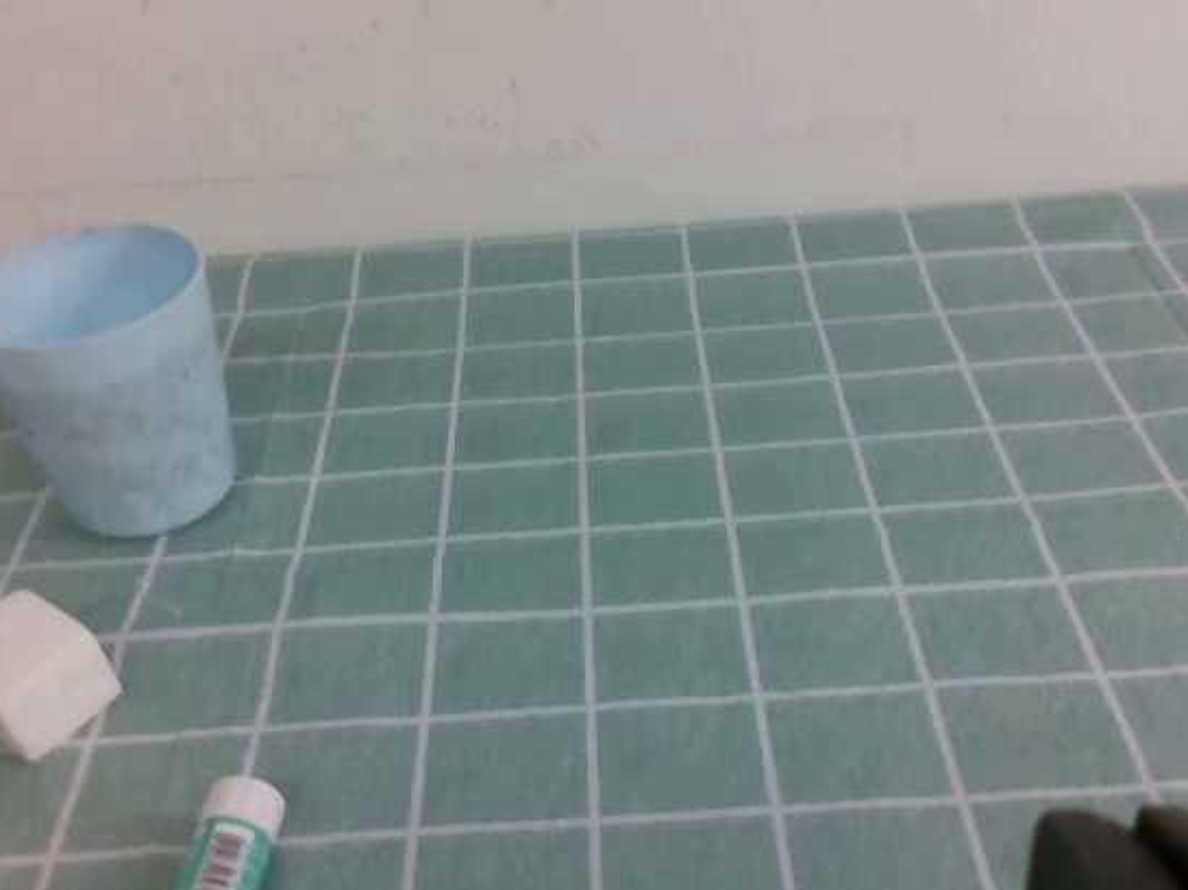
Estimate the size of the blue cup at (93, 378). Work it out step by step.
True span ≈ 10.3 cm
Endpoints: (65, 237), (125, 535)
Span in pixels = √((125 - 65)² + (535 - 237)²) = 304 px
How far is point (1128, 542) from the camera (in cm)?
41.8
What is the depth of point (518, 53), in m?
0.554
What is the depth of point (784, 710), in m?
0.373
